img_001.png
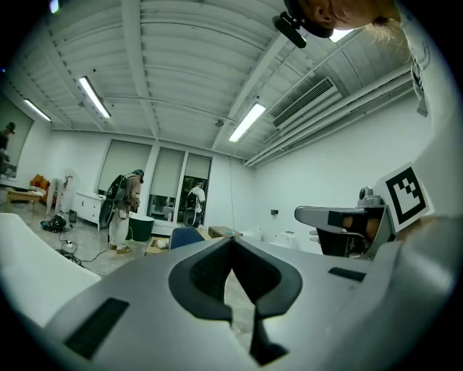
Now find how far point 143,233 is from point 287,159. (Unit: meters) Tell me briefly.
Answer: Straight line: 3.94 meters.
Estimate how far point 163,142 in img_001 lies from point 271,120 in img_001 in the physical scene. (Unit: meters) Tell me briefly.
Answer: Around 3.09 meters, point to point.
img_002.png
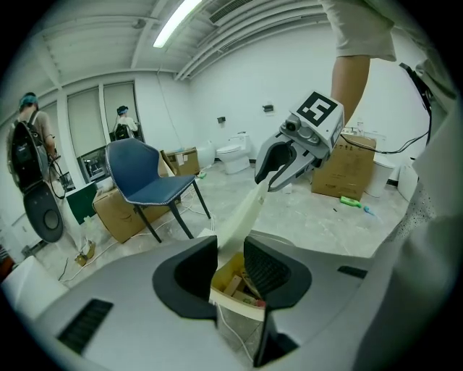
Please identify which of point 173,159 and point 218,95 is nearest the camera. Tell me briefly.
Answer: point 173,159
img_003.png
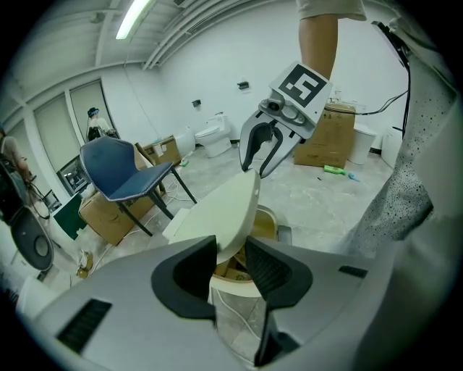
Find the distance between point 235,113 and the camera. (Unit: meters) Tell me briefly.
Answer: It's 1.98 meters away.
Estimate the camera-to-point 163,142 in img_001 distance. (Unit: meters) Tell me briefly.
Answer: Depth: 3.01 meters.
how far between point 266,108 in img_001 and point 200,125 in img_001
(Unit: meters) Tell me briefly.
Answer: Close to 1.60 meters.
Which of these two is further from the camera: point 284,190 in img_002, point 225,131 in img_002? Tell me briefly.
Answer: Point 225,131 in img_002 lies farther out.
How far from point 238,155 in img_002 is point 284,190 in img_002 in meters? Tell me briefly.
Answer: Roughly 1.06 meters in a straight line.
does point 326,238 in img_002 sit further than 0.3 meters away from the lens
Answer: yes
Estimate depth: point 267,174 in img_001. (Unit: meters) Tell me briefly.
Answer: Point 267,174 in img_001 sits about 3.31 meters away.
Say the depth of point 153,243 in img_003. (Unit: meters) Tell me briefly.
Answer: 0.68 meters or so.
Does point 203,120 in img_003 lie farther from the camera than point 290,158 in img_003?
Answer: yes
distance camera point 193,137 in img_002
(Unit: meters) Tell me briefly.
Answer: The depth is 3.12 meters.
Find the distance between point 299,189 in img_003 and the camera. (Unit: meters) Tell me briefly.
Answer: It's roughly 0.85 meters from the lens.
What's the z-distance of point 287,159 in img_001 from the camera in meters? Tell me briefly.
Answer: About 2.64 meters.
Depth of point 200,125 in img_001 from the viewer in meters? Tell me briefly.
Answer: Its depth is about 2.53 meters.
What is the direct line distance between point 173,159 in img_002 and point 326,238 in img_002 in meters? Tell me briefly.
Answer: My estimate is 2.17 meters.
